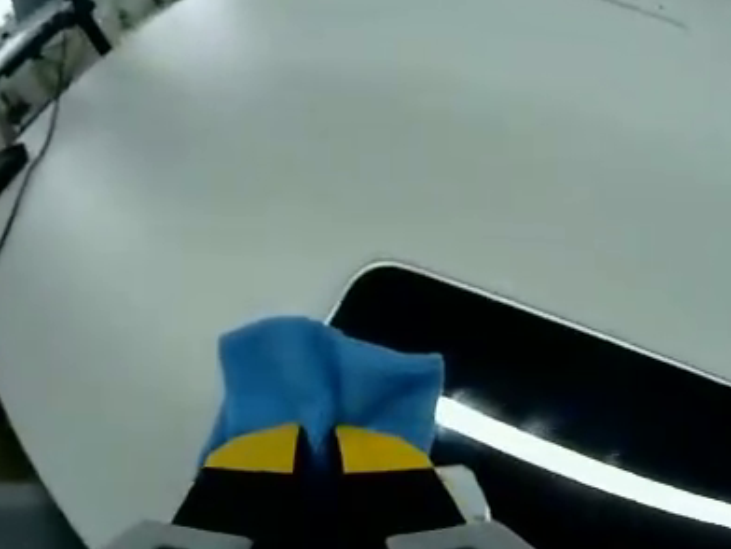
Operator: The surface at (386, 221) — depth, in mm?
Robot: around 183 mm
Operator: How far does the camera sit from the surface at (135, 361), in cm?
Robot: around 16.3 cm
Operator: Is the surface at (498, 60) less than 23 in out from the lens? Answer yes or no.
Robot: yes
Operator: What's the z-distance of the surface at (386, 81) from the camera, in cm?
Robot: around 24.5 cm
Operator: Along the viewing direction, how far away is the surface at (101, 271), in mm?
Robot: around 198 mm
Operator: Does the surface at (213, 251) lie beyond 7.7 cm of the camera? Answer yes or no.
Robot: yes
